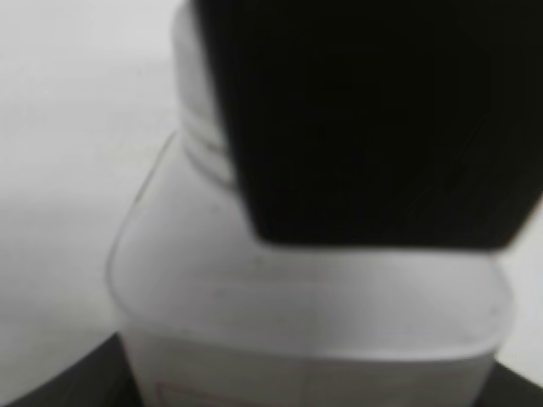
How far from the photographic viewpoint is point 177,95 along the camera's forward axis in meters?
0.304

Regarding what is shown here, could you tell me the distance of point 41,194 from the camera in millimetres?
213

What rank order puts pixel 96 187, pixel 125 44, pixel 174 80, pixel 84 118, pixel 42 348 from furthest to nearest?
pixel 125 44 > pixel 174 80 > pixel 84 118 > pixel 96 187 > pixel 42 348

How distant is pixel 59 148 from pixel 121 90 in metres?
0.079

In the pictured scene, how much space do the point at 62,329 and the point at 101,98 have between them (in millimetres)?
186

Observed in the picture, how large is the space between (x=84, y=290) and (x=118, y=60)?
0.235 metres

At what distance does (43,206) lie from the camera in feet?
0.676

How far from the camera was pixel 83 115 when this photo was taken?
0.902 ft

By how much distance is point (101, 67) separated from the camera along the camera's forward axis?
0.333 meters

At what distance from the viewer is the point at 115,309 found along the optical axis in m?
0.164

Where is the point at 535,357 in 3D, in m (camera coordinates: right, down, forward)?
(0.097, 0.061, 0.153)

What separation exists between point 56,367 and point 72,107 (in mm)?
191

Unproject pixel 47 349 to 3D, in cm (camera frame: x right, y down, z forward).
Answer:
(-7.9, 5.6, 14.8)

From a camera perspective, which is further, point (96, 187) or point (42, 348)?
point (96, 187)

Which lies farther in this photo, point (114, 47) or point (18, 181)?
point (114, 47)

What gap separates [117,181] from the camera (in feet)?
0.734

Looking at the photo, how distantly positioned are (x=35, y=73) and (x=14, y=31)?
3.92 inches

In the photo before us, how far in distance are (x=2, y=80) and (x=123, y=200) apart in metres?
0.175

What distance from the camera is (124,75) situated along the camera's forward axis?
324mm

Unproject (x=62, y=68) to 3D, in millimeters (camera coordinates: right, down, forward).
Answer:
(-163, -95, 329)

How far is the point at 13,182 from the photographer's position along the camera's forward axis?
0.718 feet

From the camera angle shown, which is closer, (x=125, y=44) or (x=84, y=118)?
(x=84, y=118)

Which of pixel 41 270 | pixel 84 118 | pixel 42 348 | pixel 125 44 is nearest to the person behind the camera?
pixel 42 348
